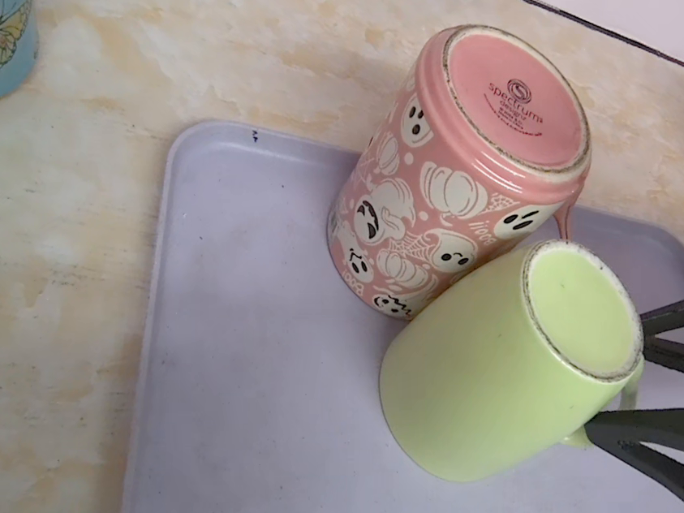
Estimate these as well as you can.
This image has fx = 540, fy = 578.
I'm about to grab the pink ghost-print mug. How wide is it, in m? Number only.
0.079
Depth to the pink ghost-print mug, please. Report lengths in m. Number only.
0.205
